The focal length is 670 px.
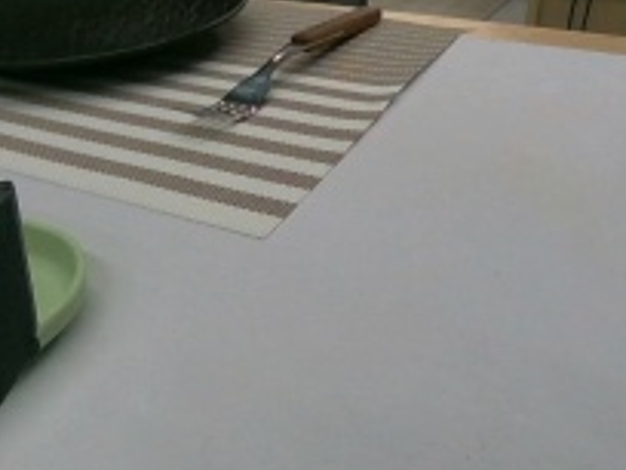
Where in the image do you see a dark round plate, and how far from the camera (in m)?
(78, 16), 0.460 m

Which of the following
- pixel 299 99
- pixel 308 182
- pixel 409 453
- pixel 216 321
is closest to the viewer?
pixel 409 453

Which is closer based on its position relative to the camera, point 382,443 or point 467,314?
point 382,443

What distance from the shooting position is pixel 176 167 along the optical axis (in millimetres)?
293

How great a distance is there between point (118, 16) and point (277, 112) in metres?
0.190

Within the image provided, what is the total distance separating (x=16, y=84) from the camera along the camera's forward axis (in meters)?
0.382

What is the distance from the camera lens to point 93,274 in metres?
0.233

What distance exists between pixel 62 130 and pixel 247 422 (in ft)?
0.695

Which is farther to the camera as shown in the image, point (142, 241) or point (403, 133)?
point (403, 133)

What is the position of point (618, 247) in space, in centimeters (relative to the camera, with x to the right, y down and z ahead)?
(10.6, 0.4, 23.2)

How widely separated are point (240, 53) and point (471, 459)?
31.1 centimetres

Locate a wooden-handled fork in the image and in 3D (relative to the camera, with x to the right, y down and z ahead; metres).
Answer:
[336,29], at (0.014, -0.126, 0.406)

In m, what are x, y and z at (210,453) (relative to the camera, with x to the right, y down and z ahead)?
(-0.026, 0.055, 0.169)

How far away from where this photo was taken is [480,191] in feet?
0.872

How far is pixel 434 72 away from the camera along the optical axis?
1.235 ft

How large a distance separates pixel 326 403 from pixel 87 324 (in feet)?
0.273

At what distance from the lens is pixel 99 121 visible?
33.6cm

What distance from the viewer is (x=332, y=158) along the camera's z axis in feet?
0.964

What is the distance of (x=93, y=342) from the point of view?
0.205 meters
